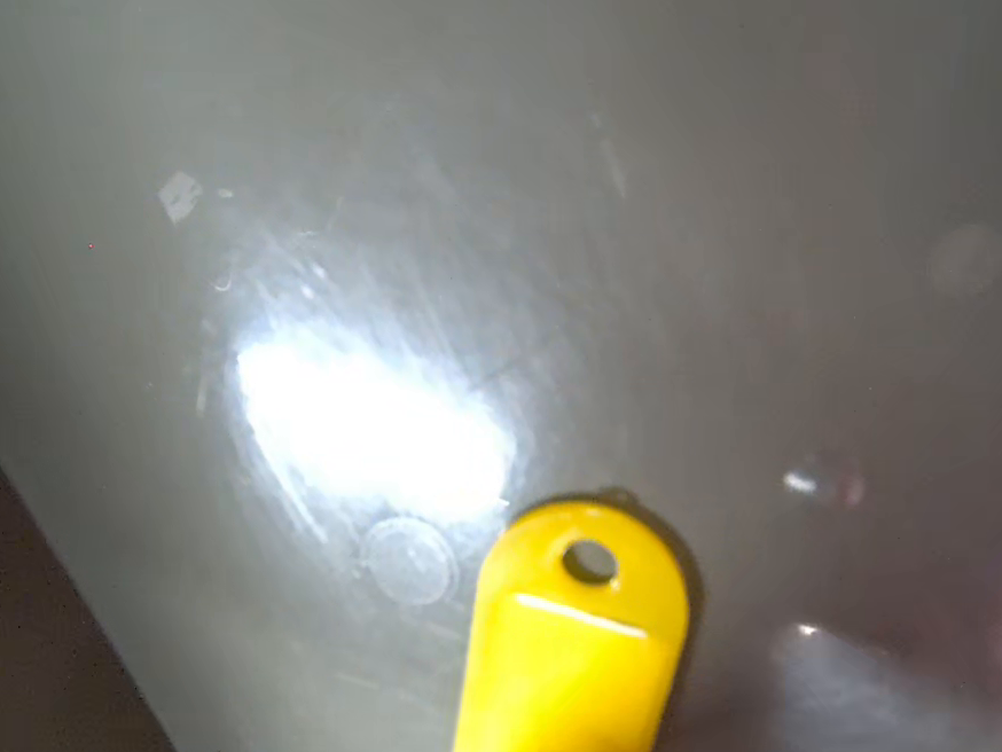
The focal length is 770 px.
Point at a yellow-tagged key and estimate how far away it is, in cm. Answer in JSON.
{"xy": [582, 586], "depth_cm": 8.0}
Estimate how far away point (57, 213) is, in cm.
8.0
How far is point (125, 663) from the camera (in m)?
0.11
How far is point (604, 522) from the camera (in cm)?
7.7
